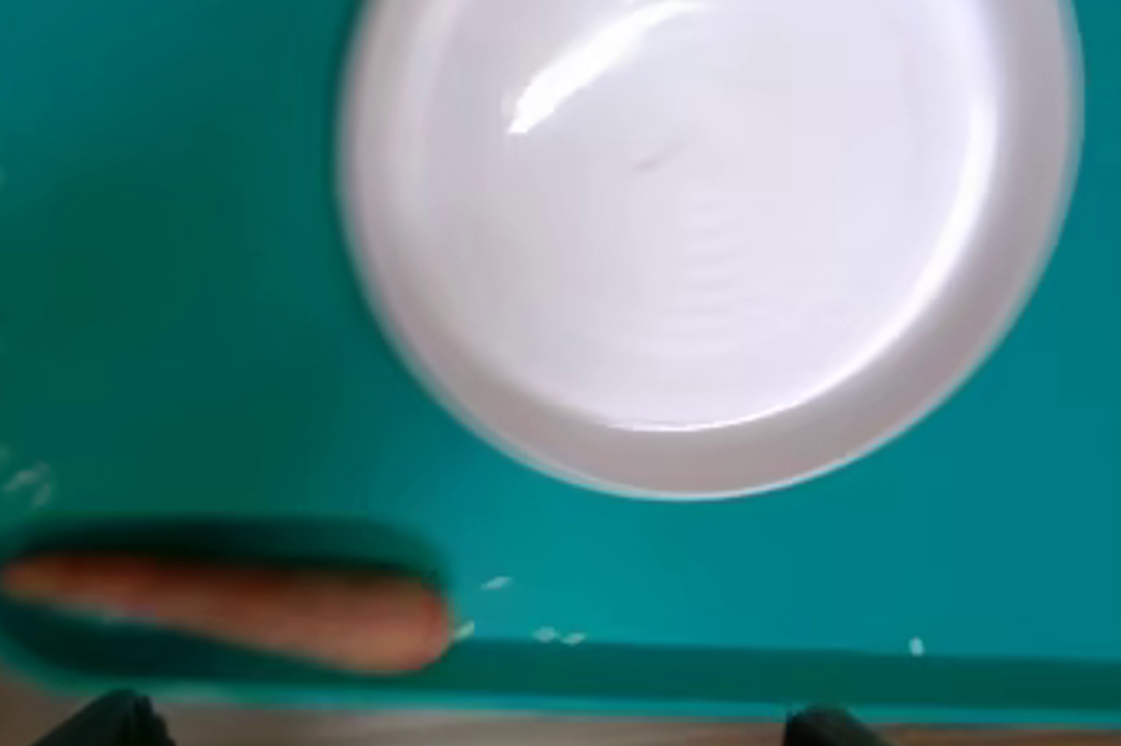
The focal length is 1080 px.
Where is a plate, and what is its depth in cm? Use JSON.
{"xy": [714, 81], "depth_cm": 28.5}
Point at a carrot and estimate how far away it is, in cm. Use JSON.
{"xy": [359, 624], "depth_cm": 29.8}
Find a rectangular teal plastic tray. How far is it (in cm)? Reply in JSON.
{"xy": [1053, 565], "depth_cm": 33.6}
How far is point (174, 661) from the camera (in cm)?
31.5
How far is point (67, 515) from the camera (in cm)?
30.8
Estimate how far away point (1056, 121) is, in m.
0.292
